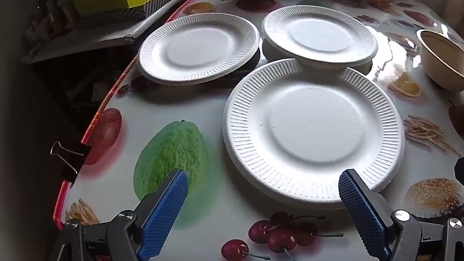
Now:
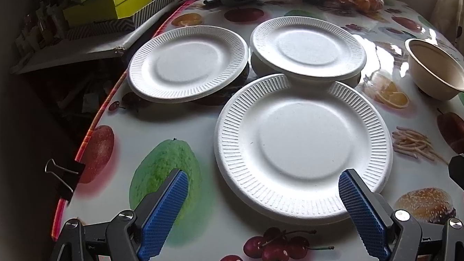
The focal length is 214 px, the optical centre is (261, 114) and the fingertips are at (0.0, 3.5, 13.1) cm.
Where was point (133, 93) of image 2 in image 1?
[142, 77]
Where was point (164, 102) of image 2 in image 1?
[174, 85]
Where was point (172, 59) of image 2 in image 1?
[182, 44]
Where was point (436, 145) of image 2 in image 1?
[448, 135]
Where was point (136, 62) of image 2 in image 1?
[147, 47]
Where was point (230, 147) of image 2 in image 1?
[238, 128]
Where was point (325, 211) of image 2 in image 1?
[335, 195]
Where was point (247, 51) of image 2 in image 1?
[258, 37]
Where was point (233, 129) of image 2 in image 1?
[242, 110]
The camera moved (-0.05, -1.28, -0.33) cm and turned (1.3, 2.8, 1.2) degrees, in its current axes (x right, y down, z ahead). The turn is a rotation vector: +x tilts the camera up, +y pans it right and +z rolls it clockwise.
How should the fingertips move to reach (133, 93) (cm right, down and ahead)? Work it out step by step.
In image 1: (142, 77)
Lens distortion: too large to triangulate
Estimated depth ≈ 25.1 cm
Right of the camera ≈ -17.4 cm
Down from the camera ≈ -2.8 cm
Offset = (right, down, depth) - fingertips = (-17.4, -2.8, 25.1) - (0.0, 3.5, 13.1) = (-17.4, -6.3, 12.0) cm
Between the fingers? no
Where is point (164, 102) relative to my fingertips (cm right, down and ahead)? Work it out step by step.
In image 1: (174, 85)
Lens distortion: too large to triangulate
Estimated depth ≈ 22.5 cm
Right of the camera ≈ -11.0 cm
Down from the camera ≈ -1.3 cm
Offset = (right, down, depth) - fingertips = (-11.0, -1.3, 22.5) - (0.0, 3.5, 13.1) = (-11.0, -4.8, 9.4) cm
Between the fingers? no
